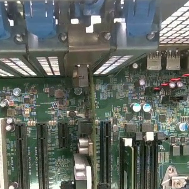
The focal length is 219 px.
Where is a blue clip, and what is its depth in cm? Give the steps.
Pixel: (39, 14)
Edge pixels: (25, 20), (55, 17)
Apparent size = √((55 − 25)² + (20 − 17)²) = 30 px
Physical size ≈ 1.2 cm
Depth = focal length × physical size / apparent size = 219 × 1.2 / 30 = 8.8 cm
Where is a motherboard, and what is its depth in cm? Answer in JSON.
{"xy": [51, 103], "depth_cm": 21.2}
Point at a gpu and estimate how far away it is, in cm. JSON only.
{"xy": [84, 186], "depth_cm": 13.4}
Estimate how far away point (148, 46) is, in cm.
10.2
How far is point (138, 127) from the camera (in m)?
0.216
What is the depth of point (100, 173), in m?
0.217
